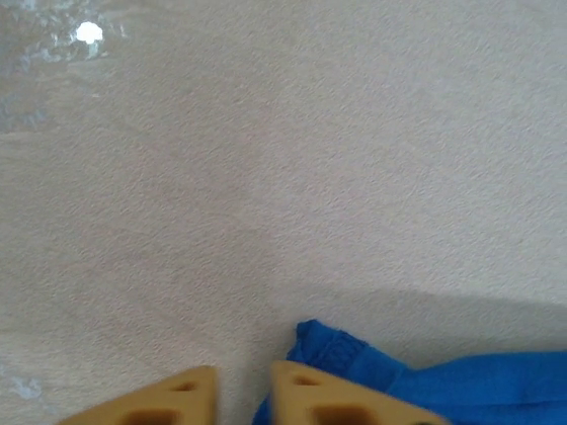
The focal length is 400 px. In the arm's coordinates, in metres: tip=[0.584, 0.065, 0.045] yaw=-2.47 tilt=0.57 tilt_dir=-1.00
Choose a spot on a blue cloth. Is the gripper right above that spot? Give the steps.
Blue cloth: at (504, 400)
Spot straight below the gripper: (238, 363)
Gap right in the image ≈ 0.066 m
Gap up in the image ≈ -0.007 m
Image right, in the arm's axes = (cos(yaw), sin(yaw)) = (cos(-2.47), sin(-2.47)) = (-0.783, -0.622)
Image up, in the arm's axes = (-sin(yaw), cos(yaw)) = (0.622, -0.783)
Move = gap right × image right + gap up × image up = 0.066 × (-0.783, -0.622) + (-0.007) × (0.622, -0.783) = (-0.056, -0.036) m
New position = tip + move = (0.584, 0.065) + (-0.056, -0.036) = (0.528, 0.029) m
Distance to move = √((-0.056)² + (-0.036)²) = 0.067 m
Lined up (within 0.02 m)? 0.067 ≥ 0.02, so no
